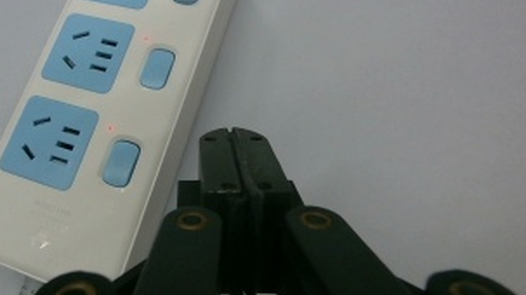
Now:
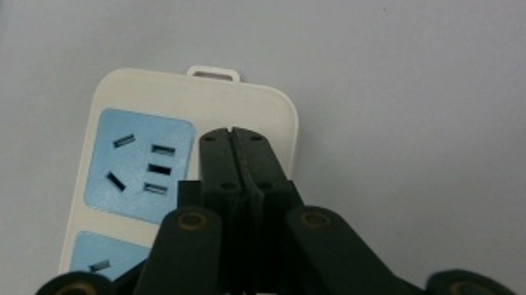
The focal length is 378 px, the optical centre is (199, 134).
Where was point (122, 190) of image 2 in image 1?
out of view
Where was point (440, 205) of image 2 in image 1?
[327, 40]
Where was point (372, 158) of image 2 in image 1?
[286, 11]
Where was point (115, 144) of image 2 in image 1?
out of view
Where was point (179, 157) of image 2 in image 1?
out of view
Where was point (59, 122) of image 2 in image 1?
out of view
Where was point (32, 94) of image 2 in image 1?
out of view
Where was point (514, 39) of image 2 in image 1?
out of view
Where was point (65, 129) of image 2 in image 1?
out of view
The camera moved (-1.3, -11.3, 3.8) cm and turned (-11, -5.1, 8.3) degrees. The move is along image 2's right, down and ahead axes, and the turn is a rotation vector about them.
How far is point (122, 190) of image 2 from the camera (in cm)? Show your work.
In image 1: out of view, so can't triangulate
Depth ≈ 12.5 cm
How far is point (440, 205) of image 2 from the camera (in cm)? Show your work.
In image 1: (327, 40)
Lens distortion: small
With the camera's turn undone = (327, 40) rotated by (11, 5.1, -8.3) degrees = (355, -70)
Disparity in y = -70 - 205 = -275 px
Pixels from centre = -70 - 134 = -204 px
Depth = (focal length · move down - pixels from centre · move ahead) / disparity = (378 · (-11.3) - (-204) · 3.8) / (-275) = (-4271.4 - (-775.2)) / (-275) = -3496.2 / (-275) = 12.7 cm
